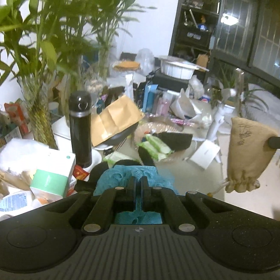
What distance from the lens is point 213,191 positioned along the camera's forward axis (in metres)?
0.502

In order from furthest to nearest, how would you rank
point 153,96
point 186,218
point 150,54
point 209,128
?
point 150,54 → point 153,96 → point 209,128 → point 186,218

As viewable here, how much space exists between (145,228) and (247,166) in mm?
240

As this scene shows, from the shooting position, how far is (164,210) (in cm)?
8.3

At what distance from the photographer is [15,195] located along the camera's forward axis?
0.314 m

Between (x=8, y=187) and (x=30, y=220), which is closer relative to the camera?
(x=30, y=220)

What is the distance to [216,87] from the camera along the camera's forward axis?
1.509 metres

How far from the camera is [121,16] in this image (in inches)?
24.02

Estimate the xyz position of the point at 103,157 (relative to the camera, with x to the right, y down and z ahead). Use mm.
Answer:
(-128, 62, 552)

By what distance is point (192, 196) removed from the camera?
9.1 cm

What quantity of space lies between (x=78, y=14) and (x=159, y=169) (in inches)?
24.44

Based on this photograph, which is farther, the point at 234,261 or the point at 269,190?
the point at 269,190

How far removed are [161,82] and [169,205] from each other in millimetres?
907

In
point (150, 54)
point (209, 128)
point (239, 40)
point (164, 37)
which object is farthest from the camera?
point (239, 40)

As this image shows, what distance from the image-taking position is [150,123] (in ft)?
2.419

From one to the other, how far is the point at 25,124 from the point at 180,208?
83.2cm

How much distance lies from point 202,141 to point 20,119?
0.884m

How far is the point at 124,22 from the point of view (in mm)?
1211

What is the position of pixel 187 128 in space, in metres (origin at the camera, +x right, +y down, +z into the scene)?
(0.242, -0.057, 0.792)

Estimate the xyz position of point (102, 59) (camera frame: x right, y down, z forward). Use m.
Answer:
(-0.190, -0.415, 0.733)

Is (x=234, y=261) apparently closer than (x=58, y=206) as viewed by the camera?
Yes

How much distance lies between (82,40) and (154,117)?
473mm

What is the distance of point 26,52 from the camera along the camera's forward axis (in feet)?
1.036
